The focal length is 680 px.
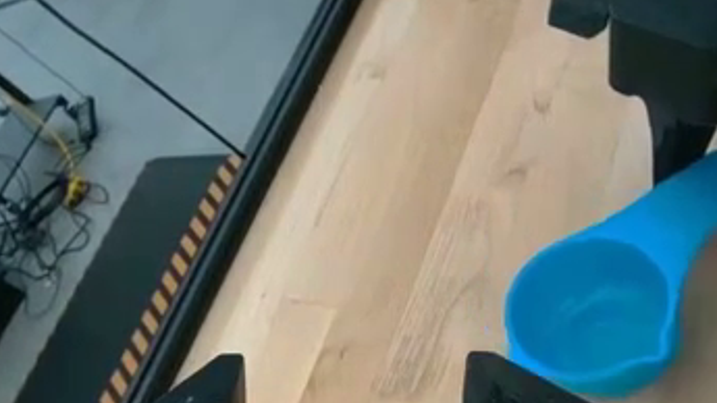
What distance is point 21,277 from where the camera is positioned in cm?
240.3

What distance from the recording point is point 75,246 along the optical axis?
7.661 feet

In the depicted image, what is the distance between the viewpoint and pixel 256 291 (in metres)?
0.473

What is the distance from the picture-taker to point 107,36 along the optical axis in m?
3.338

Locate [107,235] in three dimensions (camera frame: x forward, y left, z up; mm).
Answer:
(2237, 863, -116)

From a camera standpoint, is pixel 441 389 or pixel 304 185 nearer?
pixel 441 389

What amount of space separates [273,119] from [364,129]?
0.285ft

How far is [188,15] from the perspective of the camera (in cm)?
299.0

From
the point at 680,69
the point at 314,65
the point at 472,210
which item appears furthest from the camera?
the point at 314,65

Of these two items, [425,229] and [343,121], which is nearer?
[425,229]

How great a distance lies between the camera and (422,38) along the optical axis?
55.0 cm

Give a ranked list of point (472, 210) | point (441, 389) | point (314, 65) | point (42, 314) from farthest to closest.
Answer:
1. point (42, 314)
2. point (314, 65)
3. point (472, 210)
4. point (441, 389)

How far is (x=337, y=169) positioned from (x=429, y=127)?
73 mm

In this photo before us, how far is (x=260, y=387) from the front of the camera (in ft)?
1.375

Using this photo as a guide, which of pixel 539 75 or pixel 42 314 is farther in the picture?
pixel 42 314

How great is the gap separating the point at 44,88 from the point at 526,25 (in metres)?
3.255

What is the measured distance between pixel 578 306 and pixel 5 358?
2.326 metres

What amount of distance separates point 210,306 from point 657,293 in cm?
30.7

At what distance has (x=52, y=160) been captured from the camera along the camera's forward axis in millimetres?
2723

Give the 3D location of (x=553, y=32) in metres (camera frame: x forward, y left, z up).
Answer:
(0.479, -0.129, 0.112)

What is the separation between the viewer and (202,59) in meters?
2.670

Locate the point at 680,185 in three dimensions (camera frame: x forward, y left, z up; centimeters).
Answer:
(31.8, -14.3, 0.6)

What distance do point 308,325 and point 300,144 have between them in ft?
0.567
